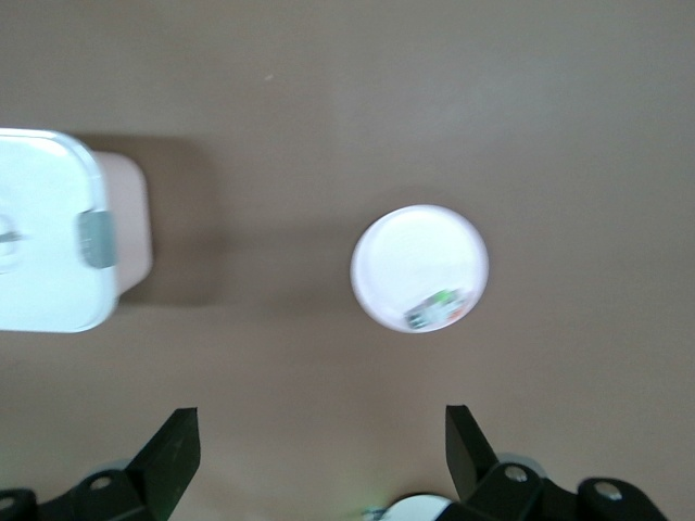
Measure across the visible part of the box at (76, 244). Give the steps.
True size ≈ 22.6 cm
Edge pixels: (76, 140), (76, 331)
Apparent size = 331 − 140 = 191 px
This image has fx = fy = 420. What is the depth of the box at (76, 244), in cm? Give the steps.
Distance = focal length × true size / apparent size = 420 × 22.6 / 191 = 49.7 cm
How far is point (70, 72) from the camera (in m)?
0.583
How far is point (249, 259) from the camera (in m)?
0.627
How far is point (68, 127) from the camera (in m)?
0.602
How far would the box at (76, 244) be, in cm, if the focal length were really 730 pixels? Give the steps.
Distance = focal length × true size / apparent size = 730 × 22.6 / 191 = 86.4 cm
